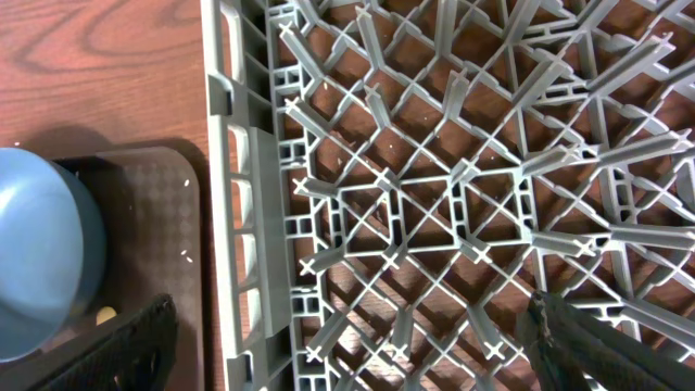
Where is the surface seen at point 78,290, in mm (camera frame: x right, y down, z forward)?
(-238, 87, 313)

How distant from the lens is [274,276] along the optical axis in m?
0.28

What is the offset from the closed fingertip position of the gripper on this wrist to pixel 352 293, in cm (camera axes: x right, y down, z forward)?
(0.7, 5.2, 21.3)

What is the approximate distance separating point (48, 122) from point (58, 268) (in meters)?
0.17

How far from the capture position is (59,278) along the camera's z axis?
0.38m

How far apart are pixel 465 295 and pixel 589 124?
16.2 cm

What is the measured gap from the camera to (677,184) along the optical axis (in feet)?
0.81

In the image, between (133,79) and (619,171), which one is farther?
(133,79)

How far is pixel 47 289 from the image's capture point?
37.7 cm

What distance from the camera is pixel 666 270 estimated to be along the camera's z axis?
0.787ft

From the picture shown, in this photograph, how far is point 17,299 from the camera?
38.2 centimetres

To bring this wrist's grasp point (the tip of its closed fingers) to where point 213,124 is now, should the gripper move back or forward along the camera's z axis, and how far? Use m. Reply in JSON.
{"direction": "forward", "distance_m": 0.140}

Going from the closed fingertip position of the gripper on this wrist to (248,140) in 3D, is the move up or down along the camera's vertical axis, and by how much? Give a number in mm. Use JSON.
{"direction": "up", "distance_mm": 75}

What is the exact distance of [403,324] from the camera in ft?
0.82

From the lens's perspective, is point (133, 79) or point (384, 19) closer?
point (384, 19)

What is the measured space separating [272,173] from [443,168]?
0.14 meters

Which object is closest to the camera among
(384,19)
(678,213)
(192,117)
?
(678,213)

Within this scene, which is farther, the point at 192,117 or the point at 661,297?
the point at 192,117

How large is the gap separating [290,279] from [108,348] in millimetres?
242

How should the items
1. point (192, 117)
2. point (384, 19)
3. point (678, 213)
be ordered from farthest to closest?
point (192, 117)
point (384, 19)
point (678, 213)

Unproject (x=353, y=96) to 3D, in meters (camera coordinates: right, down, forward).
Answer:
(0.008, -0.082, 0.295)

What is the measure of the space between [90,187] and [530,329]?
1.404 ft

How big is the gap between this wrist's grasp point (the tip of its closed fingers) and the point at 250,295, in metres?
0.18

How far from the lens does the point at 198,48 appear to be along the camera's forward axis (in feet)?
1.17

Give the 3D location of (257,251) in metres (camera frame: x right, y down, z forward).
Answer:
(-0.064, 0.043, 0.264)

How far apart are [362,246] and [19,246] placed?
38.6 centimetres

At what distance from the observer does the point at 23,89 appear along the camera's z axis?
15.91 inches
